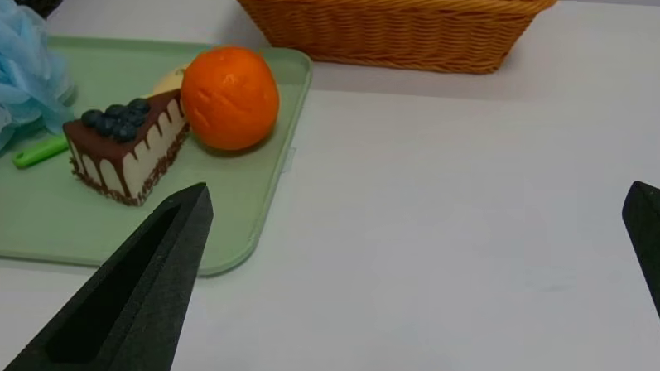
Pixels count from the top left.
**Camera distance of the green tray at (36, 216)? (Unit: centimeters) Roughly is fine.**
38 centimeters.

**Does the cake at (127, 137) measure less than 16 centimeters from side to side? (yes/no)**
Yes.

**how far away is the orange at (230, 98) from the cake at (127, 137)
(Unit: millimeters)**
75 millimeters.

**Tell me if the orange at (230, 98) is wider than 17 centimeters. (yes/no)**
No.

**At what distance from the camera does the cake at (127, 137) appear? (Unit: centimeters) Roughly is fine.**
37 centimeters.

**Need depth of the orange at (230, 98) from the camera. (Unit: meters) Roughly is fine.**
0.38 meters.

